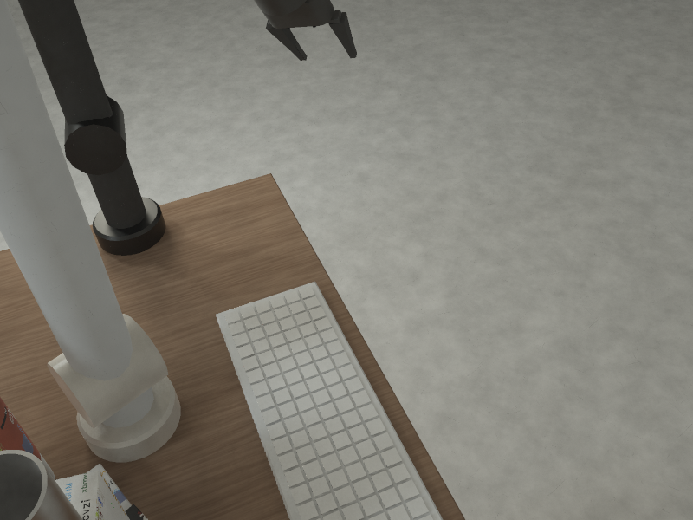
### the depth at the keyboard at pixel [320, 413]?
[A] 343.7 centimetres [B] 72.0 centimetres [C] 157.3 centimetres
B

### How far off is the surface at [83, 143] from whoever took this picture?
[A] 81.4 centimetres [B] 40.1 centimetres [C] 165.2 centimetres
A

### 120 centimetres — is the surface at [230, 126] closer than that to the camera?
[A] Yes [B] No
B

